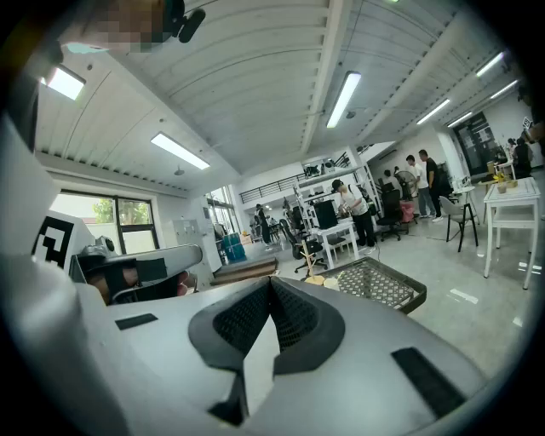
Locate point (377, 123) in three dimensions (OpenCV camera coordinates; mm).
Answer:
(2599, -2307, 2251)

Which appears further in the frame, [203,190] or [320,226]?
[203,190]

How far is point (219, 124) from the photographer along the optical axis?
171.4 centimetres

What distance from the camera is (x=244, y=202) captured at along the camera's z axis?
606.7 centimetres

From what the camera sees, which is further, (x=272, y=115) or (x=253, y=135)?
(x=253, y=135)

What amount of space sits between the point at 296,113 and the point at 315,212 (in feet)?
5.961

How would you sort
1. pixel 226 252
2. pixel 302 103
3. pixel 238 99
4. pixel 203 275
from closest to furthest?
pixel 238 99
pixel 302 103
pixel 203 275
pixel 226 252

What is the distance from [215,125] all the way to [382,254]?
11.669 ft

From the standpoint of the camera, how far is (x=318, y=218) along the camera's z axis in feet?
7.020

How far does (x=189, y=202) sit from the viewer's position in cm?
369.8

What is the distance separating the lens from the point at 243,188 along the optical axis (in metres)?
6.076

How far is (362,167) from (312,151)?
1.513m

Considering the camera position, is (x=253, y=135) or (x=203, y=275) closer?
(x=253, y=135)

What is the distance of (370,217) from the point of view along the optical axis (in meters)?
2.212

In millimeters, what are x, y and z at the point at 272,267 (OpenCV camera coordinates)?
(-30, 1218, 2860)

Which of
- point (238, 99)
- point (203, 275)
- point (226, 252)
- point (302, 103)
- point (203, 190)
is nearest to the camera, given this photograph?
point (238, 99)

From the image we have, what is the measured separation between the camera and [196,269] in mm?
2615

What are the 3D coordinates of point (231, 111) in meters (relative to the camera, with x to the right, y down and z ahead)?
(-0.618, -1.533, 1.531)

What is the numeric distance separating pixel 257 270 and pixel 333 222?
6.758ft

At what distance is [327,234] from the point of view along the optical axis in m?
2.010

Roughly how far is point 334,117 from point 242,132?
1.633 meters

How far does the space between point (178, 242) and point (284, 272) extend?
238.6cm

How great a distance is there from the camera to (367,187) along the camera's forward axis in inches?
118.30
